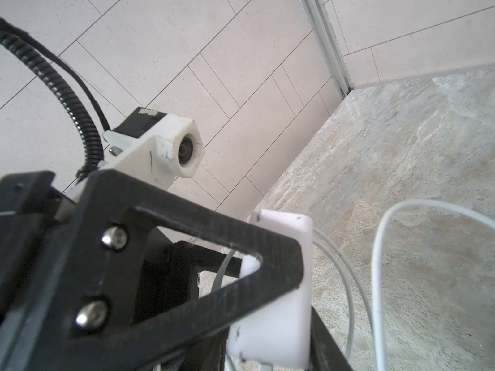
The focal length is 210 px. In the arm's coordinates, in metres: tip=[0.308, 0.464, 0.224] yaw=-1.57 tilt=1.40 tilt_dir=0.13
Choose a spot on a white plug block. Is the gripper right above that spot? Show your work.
White plug block: pixel (269, 336)
Going straight down, the gripper lands: below the picture
Gap right in the picture ≈ 0.015 m
Gap up in the picture ≈ -0.015 m (measured parallel to the ground, though from here the point appears above the landing spot)
Picture right, in the arm's axes = (cos(yaw), sin(yaw)) = (cos(-1.57), sin(-1.57)) = (0.001, -1.000)
Picture up, in the arm's axes = (-sin(yaw), cos(yaw)) = (1.000, 0.001)
Move = gap right · picture right + gap up · picture up = 0.015 · (0.001, -1.000) + (-0.015) · (1.000, 0.001) = (-0.015, -0.015) m
Goal = tip + move = (0.308, 0.464) + (-0.015, -0.015) = (0.293, 0.449) m
Distance to move = √((-0.015)² + (-0.015)²) = 0.021 m
Lined up (within 0.02 m)? 0.021 ≥ 0.02, so no
